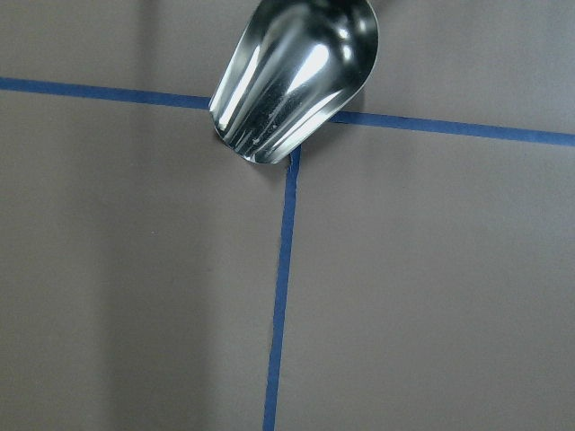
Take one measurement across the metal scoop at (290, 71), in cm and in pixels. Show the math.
True size ≈ 9.5 cm
Opposite edges: (237, 45), (348, 100)
Apparent size = √((348 - 237)² + (100 - 45)²) = 124 px
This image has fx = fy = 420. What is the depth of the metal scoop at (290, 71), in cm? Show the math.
Distance = focal length × true size / apparent size = 420 × 9.5 / 124 = 32.2 cm
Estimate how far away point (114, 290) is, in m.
0.35
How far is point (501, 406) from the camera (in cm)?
37.2
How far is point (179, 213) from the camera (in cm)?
35.2
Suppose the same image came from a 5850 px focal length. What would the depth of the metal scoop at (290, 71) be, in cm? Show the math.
Distance = focal length × true size / apparent size = 5850 × 9.5 / 124 = 448.2 cm
